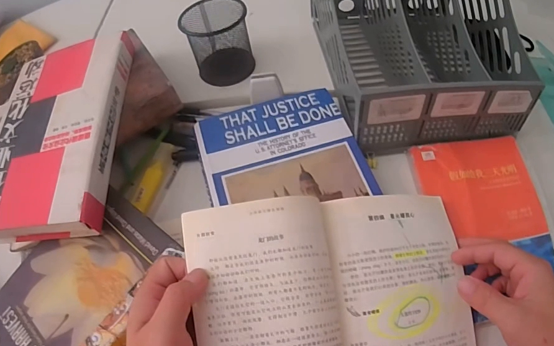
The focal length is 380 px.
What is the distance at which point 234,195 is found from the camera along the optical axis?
0.385 metres

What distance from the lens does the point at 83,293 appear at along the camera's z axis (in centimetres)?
31.7

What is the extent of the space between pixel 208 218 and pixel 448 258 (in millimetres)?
228

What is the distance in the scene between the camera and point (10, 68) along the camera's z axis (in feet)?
1.602

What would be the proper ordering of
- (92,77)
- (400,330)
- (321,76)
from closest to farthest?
(400,330)
(92,77)
(321,76)

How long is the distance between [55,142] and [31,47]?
28.1cm

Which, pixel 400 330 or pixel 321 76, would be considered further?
pixel 321 76

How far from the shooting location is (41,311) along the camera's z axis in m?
0.307

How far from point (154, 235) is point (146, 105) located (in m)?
0.169

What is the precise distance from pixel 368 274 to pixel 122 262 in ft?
0.741

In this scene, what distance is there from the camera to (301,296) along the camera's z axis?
0.924 feet

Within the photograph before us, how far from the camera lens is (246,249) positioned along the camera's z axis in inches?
11.47

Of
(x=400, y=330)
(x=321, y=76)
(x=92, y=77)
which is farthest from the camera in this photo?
(x=321, y=76)

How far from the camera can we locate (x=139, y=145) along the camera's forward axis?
474mm

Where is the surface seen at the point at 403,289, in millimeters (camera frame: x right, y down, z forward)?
(114, 99, 313)

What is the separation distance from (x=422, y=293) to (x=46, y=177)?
385 millimetres

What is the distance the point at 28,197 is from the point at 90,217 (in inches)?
3.31

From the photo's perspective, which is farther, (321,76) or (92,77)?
(321,76)

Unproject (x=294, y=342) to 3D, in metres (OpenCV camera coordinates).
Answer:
(0.015, 0.127, 0.268)

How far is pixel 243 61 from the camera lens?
0.524 m

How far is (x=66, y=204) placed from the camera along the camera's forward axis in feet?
1.055

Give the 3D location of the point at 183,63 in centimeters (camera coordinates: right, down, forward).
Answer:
(-13.5, -16.7, 54.4)
